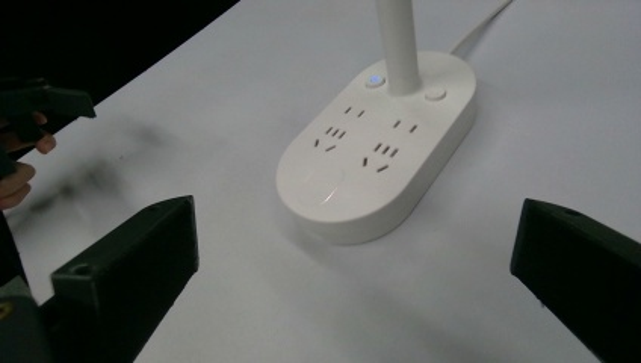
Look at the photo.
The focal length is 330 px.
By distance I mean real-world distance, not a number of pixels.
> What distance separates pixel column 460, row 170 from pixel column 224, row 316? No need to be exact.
about 19cm
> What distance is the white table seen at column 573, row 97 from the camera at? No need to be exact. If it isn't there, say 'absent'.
about 23cm
